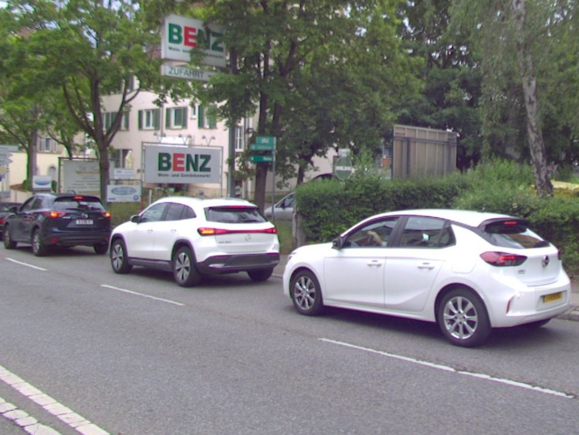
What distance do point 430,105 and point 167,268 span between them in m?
14.9

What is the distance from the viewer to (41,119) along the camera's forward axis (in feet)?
133

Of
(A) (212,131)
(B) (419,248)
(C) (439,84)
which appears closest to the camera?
(B) (419,248)

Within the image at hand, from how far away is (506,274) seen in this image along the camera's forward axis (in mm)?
6116

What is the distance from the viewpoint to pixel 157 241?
12.0 meters

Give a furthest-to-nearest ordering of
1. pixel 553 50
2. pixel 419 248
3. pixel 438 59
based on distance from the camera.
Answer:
pixel 438 59
pixel 553 50
pixel 419 248

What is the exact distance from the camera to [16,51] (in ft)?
75.5

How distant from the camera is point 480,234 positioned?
6437 mm

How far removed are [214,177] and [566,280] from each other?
97.7 feet

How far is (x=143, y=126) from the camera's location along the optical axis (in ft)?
155

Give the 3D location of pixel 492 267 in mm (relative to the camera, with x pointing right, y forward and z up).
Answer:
(2098, 6117, -507)

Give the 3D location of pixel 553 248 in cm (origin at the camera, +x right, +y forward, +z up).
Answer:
(297, 657, -35)

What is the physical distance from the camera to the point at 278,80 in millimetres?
18267

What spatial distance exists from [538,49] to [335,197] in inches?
260

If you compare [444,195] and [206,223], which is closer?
[206,223]

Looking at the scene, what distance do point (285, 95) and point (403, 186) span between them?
4.36m

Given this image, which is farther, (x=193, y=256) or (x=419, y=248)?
(x=193, y=256)

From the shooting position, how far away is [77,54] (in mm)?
22393

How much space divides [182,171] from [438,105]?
1481cm

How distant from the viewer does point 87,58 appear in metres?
22.7

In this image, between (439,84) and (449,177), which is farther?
(439,84)

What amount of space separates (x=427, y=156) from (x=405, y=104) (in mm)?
3299

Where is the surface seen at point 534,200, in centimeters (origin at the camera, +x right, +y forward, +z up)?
(437, 1044, 29)
